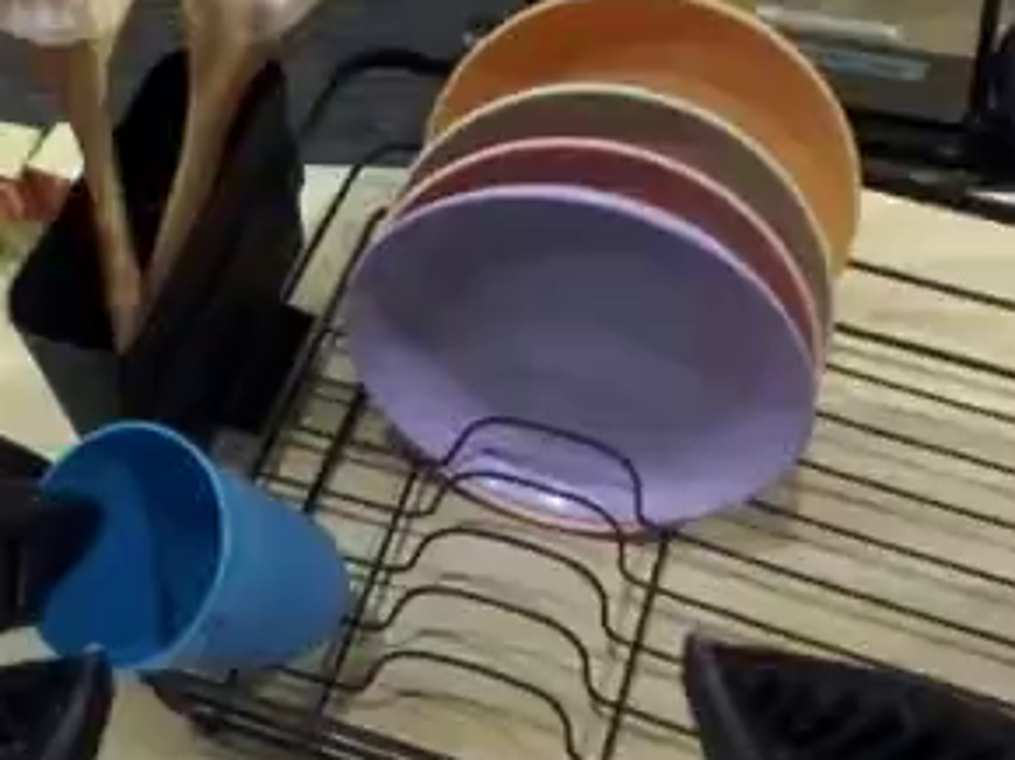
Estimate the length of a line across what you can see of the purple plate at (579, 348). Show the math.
Real span ~ 17.2 cm
Edge pixels: (354, 282), (805, 432)
Apparent span = sqrt((805 - 354)**2 + (432 - 282)**2) = 475 px
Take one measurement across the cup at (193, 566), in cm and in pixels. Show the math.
Real span ~ 6.7 cm
Edge pixels: (191, 668), (196, 451)
Apparent span = sqrt((196 - 191)**2 + (668 - 451)**2) = 217 px
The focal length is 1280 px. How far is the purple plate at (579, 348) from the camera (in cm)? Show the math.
Distance = focal length * real span / apparent span = 1280 * 17.2 / 475 = 46.3 cm
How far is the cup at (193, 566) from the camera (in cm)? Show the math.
Distance = focal length * real span / apparent span = 1280 * 6.7 / 217 = 39.5 cm
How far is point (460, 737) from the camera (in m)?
0.504
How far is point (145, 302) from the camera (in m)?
0.477
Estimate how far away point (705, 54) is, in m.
0.476
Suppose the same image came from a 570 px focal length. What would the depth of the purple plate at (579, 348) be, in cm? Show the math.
Distance = focal length * real span / apparent span = 570 * 17.2 / 475 = 20.6 cm
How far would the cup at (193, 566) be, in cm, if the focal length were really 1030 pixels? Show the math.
Distance = focal length * real span / apparent span = 1030 * 6.7 / 217 = 31.8 cm
